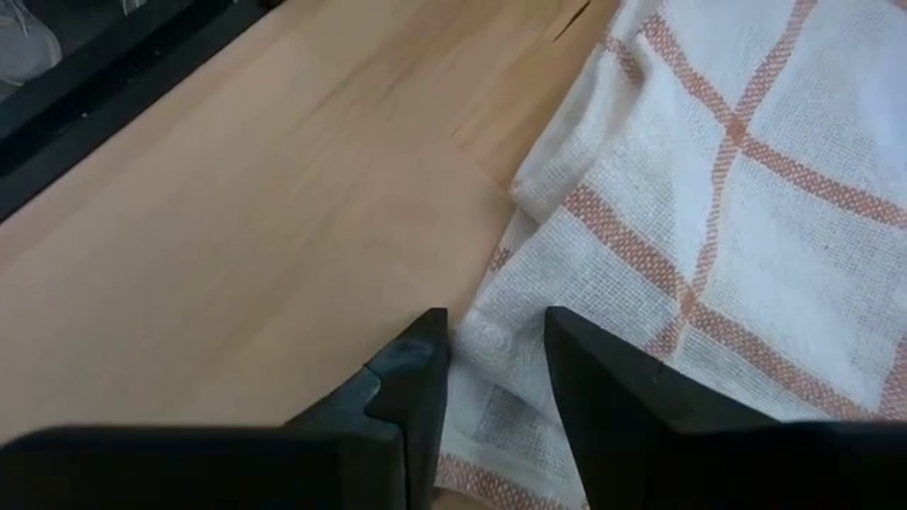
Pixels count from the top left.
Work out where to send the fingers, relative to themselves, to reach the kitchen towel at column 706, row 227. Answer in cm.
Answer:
right: 5.4 centimeters, up: 2.2 centimeters, forward: 1.6 centimeters
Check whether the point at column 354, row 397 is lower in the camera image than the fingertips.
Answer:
yes
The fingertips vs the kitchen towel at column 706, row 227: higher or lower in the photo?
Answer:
lower
